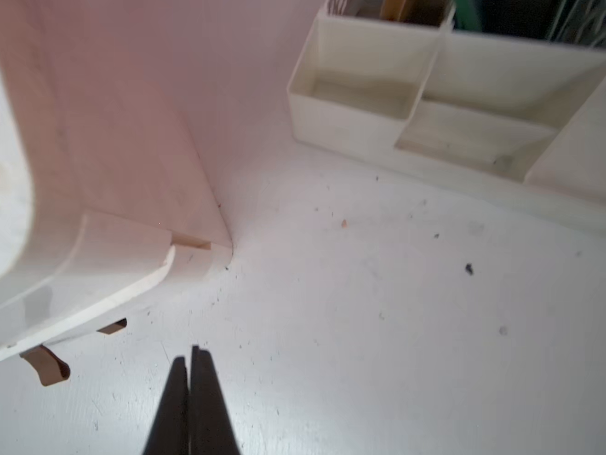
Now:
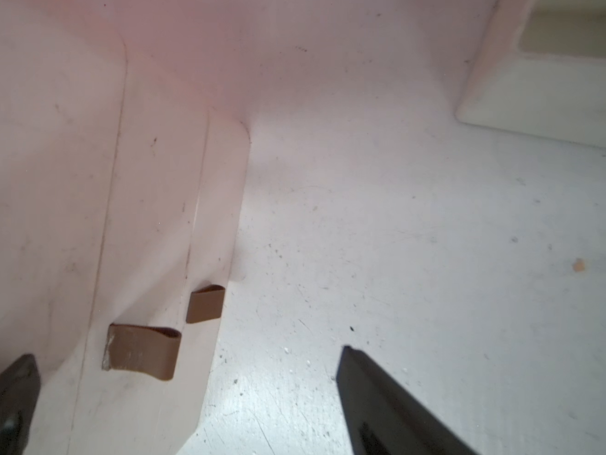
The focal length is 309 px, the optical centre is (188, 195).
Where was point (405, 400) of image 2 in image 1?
on the gripper
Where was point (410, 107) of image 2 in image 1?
[271, 129]
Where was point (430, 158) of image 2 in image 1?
[279, 160]
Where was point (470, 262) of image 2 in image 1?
[294, 223]
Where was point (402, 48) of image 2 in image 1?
[270, 94]
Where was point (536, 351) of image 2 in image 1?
[322, 273]
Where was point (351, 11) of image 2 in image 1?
[245, 68]
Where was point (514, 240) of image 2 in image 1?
[316, 209]
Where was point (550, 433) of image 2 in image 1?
[325, 321]
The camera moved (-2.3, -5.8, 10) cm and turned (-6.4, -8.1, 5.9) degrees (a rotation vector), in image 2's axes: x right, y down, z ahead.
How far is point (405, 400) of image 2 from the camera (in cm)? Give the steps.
In image 1: it moves with the camera, so can't triangulate
Estimated depth ≈ 7.3 cm
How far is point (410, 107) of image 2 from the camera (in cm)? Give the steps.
In image 1: (271, 129)
Lens distortion: small
Without the rotation = (271, 129) rotated by (6.4, 8.1, -5.9) degrees = (314, 76)
Disparity in x = 314 - 410 = -96 px
Pixels from centre = 314 - 188 = 126 px
Depth = (focal length × move right - pixels from centre × move ahead) / disparity = (309 × (-2.3) - 126 × 10) / (-96) = (-710.7 - 1260) / (-96) = -1970.7 / (-96) = 20.5 cm
